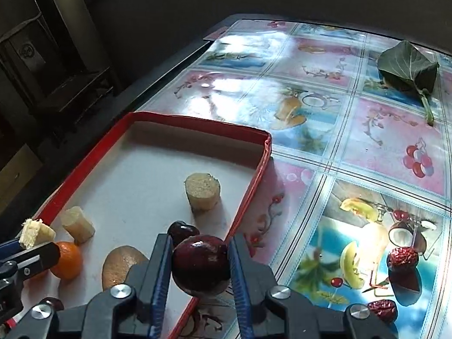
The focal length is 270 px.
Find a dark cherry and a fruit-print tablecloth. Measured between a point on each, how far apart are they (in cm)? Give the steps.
Dark cherry: pixel (200, 265), depth ≈ 10.7 cm
Fruit-print tablecloth: pixel (352, 134), depth ≈ 26.0 cm
Gap in the image plane ≈ 19.3 cm
Depth gap = 26.0 - 10.7 = 15.3 cm
Total distance = √(gap in the image plane² + depth gap²) = √(19.3² + 15.3²) = 24.6 cm
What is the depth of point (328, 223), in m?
0.206
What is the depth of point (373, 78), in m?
0.319
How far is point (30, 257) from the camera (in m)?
0.145
